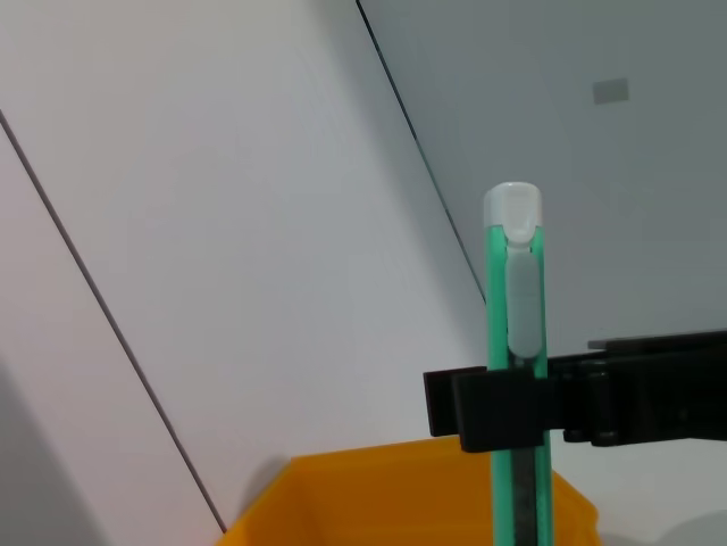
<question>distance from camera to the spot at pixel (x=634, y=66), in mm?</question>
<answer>597 mm</answer>
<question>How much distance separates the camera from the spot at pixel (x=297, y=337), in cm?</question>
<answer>55.9 cm</answer>
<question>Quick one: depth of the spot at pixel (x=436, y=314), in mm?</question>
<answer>699 mm</answer>
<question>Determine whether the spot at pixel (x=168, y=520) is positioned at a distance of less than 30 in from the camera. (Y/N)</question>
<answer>Y</answer>
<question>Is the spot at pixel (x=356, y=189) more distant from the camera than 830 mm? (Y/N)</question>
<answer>N</answer>
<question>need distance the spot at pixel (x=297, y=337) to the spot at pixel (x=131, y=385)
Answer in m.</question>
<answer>0.148 m</answer>
